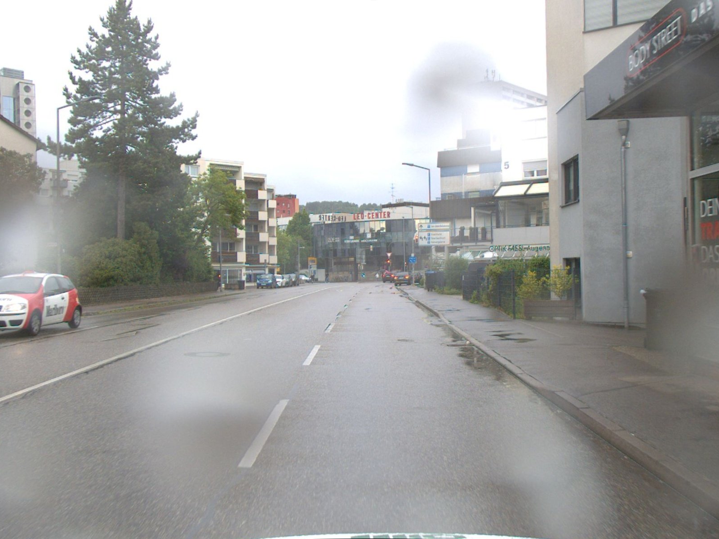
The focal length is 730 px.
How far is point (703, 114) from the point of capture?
9.07 meters

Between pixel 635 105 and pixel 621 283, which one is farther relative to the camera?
pixel 621 283

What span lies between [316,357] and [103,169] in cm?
3135

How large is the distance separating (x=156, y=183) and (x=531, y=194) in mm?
26072

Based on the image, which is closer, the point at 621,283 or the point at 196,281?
the point at 621,283

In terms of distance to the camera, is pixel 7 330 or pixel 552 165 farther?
pixel 552 165

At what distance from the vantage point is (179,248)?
156 ft

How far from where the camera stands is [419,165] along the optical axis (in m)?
50.2

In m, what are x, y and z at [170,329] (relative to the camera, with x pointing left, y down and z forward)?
(4.66, 1.41, 17.95)

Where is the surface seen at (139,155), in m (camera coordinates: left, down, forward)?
(11.97, -5.88, 39.53)

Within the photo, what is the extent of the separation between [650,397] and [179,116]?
38.2 meters

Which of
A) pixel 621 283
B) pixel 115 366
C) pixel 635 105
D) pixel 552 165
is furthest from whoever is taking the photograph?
pixel 552 165

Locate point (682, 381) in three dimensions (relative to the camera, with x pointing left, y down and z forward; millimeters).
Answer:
(-3758, 1246, 8398)

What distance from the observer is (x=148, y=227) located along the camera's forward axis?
1674 inches

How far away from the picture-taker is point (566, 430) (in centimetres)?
694

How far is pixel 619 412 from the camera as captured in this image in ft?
23.2

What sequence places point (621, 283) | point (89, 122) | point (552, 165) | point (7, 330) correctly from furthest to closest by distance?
point (89, 122)
point (552, 165)
point (621, 283)
point (7, 330)

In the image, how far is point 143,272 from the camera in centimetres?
4162

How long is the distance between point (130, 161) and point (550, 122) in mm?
25632

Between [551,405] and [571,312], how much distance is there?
13121mm

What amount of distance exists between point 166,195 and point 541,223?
85.6 feet

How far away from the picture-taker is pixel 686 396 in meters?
7.62

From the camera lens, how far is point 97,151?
40.8 metres
